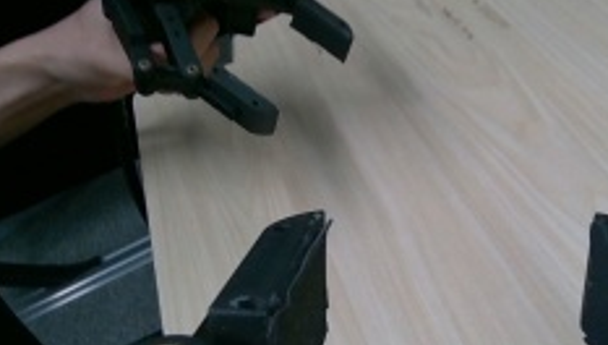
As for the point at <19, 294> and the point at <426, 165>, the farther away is the point at <19, 294>.
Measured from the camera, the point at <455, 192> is 321 millimeters away.
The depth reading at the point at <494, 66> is 379 millimeters.
